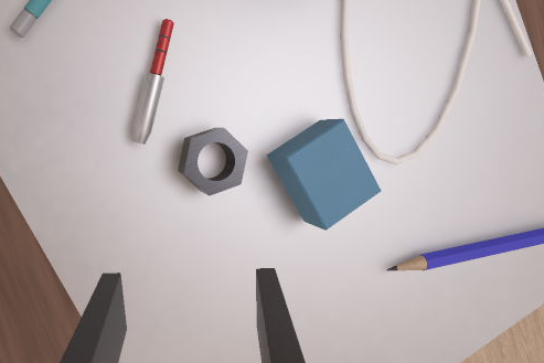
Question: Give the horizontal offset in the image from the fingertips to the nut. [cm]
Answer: 1.7cm to the right, roughly.

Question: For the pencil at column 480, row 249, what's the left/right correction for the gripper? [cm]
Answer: Just about 17.8cm to the right.

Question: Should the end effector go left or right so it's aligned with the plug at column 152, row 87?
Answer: Going by the photo, left.

